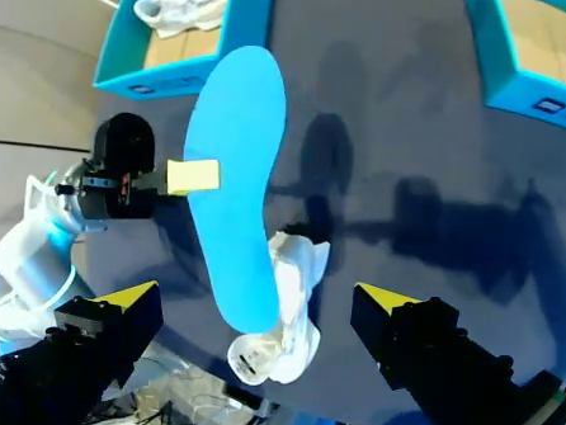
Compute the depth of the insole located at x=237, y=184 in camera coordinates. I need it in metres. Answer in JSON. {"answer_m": 0.195}
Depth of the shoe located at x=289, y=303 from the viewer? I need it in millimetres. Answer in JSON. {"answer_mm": 372}
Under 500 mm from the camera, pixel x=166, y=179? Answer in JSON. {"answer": true}
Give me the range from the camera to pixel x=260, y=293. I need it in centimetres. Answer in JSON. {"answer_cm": 21.3}
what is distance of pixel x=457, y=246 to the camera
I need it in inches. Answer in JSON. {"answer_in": 14.2}
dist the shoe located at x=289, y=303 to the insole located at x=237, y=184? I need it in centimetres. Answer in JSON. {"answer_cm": 23.8}
